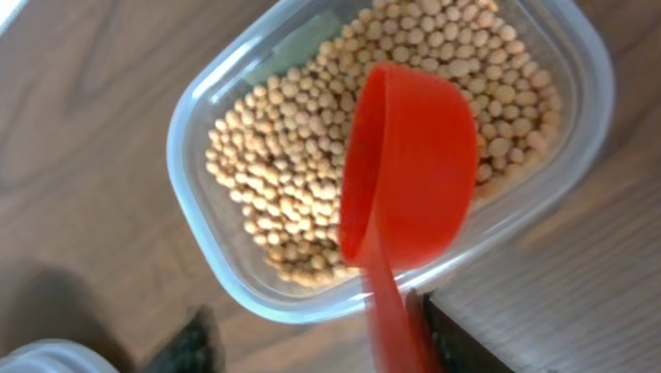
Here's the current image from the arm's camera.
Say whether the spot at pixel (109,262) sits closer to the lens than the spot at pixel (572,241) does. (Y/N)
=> N.
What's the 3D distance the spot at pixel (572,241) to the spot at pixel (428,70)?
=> 4 inches.
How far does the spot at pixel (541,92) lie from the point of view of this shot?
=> 6 inches.
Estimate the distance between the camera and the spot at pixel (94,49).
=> 12 inches.
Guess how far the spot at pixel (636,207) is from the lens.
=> 8 inches.
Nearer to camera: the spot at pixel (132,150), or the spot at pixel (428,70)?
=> The spot at pixel (428,70).
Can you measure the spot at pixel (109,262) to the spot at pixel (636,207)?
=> 12 inches.
